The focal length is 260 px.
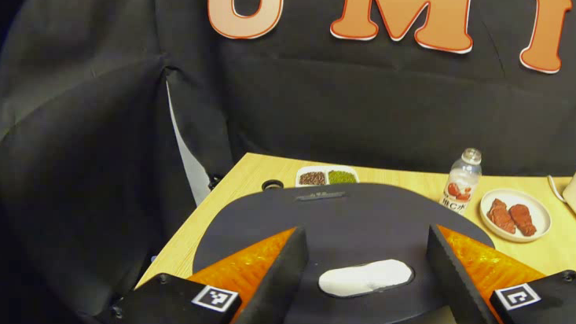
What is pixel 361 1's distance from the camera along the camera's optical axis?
471 mm

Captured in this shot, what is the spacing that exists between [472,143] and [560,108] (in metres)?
0.34

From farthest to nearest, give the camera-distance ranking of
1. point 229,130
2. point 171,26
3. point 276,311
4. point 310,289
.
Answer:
point 229,130, point 171,26, point 310,289, point 276,311

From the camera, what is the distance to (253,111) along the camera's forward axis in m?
0.82

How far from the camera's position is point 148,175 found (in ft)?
2.84

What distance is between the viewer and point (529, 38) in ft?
1.13

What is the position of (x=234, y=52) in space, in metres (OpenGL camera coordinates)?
(-0.186, 0.370, -0.703)

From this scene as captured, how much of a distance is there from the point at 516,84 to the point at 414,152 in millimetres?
390

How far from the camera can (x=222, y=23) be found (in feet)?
2.15

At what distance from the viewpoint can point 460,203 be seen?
0.41 m

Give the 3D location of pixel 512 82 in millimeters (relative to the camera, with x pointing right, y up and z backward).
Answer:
(587, 232, -436)

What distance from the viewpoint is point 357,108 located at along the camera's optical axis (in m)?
0.66

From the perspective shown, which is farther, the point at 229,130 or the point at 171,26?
the point at 229,130

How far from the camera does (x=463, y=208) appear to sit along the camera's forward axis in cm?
42.0

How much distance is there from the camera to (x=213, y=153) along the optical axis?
3.460ft

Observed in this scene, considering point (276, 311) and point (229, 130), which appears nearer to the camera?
point (276, 311)

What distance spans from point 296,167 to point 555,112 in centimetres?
84.2

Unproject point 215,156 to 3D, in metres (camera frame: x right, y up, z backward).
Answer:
(-0.317, 0.017, -1.067)

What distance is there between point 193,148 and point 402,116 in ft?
2.68

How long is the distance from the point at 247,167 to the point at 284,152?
0.16 meters

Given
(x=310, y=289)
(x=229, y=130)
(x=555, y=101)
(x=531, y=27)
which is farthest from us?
(x=229, y=130)

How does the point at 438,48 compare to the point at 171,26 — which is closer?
the point at 438,48

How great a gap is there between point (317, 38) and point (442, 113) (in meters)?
0.41
